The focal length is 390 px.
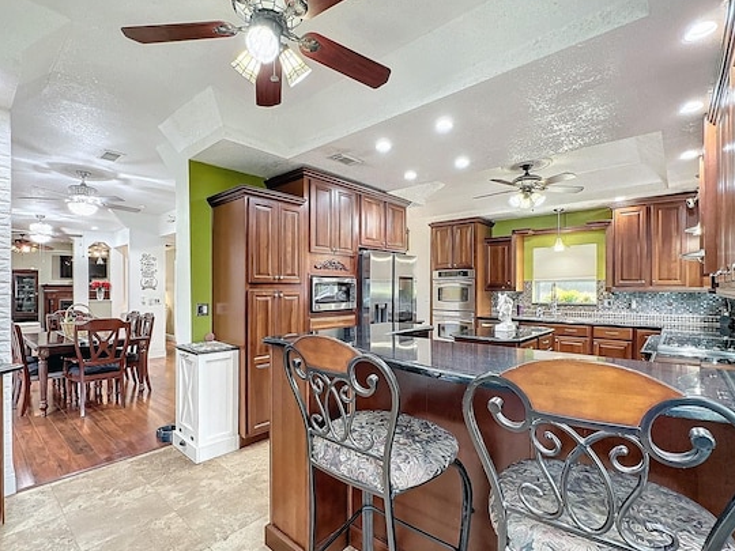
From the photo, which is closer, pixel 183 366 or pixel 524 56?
pixel 524 56

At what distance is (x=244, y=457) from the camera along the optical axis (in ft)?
10.2

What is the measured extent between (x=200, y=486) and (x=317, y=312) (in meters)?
1.84

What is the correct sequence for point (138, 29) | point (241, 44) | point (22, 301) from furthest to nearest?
point (22, 301) > point (241, 44) > point (138, 29)

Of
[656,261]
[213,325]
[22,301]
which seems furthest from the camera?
[22,301]

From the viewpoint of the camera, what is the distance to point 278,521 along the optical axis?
1.94 m

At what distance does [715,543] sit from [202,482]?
112 inches

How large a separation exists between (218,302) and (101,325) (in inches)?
61.1

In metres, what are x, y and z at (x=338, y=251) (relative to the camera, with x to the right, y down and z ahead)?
(-0.32, -0.26, 4.17)

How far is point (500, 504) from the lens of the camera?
38.3 inches

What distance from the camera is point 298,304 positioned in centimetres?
379

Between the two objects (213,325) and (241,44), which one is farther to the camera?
(213,325)

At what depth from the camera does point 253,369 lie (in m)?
3.36

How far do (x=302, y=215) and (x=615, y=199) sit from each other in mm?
4323

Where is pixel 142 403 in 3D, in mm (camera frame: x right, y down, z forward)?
(-2664, 1519, 4511)

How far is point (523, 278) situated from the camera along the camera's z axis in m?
6.49

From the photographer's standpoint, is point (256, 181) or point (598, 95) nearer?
point (598, 95)

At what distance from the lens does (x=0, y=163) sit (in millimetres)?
2526

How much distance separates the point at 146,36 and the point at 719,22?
2578 mm

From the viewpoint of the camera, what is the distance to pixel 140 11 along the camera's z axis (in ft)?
7.25

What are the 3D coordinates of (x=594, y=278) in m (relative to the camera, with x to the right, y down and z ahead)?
(3.43, 0.05, 5.91)

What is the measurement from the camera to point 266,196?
138 inches

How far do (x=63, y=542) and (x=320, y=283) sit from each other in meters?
2.64
